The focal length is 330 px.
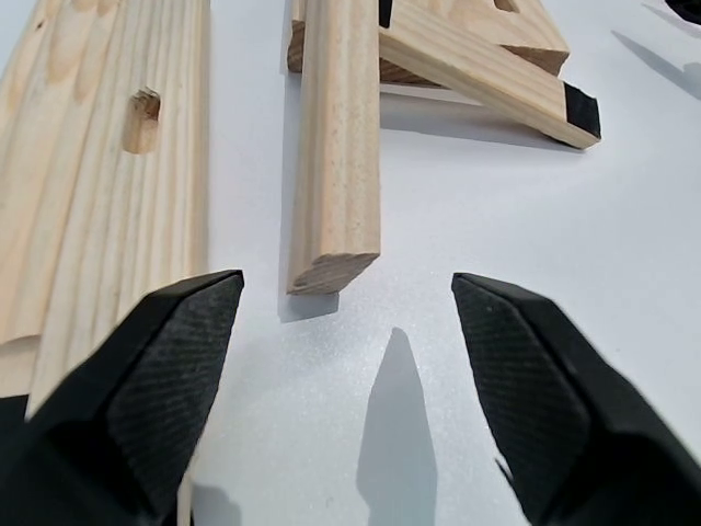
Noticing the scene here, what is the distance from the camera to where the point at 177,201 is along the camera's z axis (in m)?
0.12

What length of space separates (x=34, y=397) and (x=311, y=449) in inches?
3.06

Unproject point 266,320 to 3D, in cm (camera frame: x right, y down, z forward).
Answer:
(-3.0, 1.8, 12.1)

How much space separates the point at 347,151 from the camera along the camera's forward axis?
0.330ft

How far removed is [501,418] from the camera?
0.07 meters

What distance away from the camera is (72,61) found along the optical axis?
144mm

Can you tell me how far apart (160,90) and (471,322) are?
152mm

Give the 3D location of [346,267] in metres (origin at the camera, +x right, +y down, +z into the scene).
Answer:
(0.000, -0.001, 0.101)

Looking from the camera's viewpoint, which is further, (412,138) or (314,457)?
(412,138)

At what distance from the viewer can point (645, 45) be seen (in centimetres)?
25.6

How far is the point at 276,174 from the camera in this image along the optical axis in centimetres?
15.1

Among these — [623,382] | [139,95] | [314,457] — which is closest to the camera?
[623,382]

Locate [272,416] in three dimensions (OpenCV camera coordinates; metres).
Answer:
(-0.025, 0.047, 0.107)

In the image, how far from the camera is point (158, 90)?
5.51 inches

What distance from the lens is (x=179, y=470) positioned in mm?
67

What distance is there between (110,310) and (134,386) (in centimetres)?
6.1

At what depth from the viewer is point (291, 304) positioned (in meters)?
0.12

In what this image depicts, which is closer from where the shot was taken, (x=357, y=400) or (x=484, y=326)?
(x=484, y=326)

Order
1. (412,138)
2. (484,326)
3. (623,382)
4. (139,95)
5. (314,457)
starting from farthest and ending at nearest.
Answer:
1. (412,138)
2. (139,95)
3. (314,457)
4. (484,326)
5. (623,382)

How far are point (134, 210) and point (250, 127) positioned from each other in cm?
7.2

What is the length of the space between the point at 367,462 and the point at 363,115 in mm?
111

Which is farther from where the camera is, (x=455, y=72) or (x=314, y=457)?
(x=455, y=72)

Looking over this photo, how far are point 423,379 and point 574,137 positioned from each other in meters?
0.16
